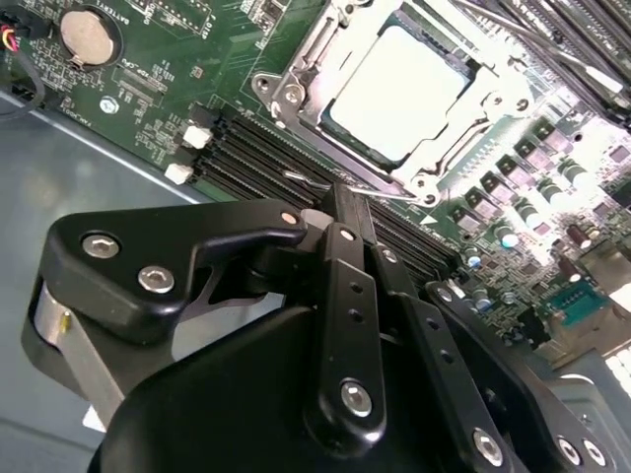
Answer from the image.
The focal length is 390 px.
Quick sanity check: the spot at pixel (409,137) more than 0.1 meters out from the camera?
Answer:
yes
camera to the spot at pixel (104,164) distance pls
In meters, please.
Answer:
0.177 meters
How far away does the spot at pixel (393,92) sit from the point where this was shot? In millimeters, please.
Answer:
155 millimeters
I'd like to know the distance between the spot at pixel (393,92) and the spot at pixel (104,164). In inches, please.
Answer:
5.2 inches
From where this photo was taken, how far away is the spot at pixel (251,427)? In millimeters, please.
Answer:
58 millimeters
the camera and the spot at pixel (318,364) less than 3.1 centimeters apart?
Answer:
no
